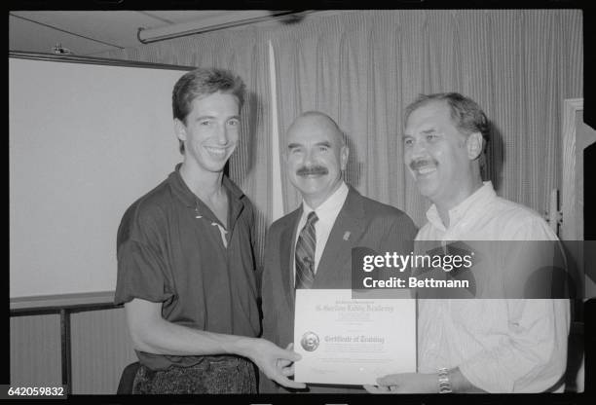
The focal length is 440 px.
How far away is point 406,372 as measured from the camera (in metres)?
1.44

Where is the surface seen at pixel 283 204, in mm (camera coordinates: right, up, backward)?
(-53, -9, -1635)

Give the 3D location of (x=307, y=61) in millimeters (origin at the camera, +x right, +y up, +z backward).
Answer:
(38, 574, -1790)

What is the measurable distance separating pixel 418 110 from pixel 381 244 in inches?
19.1

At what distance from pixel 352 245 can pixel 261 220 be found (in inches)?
14.3

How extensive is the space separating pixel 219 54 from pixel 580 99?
1399 mm

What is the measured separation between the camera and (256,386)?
1589mm

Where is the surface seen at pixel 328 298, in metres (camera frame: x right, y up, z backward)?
(0.10, -0.32, -1.47)

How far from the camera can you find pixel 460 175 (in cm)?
147

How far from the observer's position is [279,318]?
152 cm

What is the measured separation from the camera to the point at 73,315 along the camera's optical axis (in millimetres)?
1992

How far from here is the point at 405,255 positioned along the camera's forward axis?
152 centimetres

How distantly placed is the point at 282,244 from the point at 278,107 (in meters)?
0.53

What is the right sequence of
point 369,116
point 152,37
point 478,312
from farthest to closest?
point 152,37 → point 369,116 → point 478,312

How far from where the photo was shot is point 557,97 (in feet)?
5.42

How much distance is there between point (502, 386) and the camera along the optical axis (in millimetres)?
1424

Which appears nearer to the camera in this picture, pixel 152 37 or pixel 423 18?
pixel 423 18

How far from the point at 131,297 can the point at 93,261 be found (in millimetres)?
412

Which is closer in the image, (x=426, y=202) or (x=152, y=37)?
(x=426, y=202)

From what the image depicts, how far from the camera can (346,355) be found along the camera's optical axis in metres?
1.45

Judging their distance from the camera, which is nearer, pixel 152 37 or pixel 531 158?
pixel 531 158

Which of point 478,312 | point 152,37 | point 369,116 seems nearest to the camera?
point 478,312

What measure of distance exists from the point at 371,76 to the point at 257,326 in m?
1.03
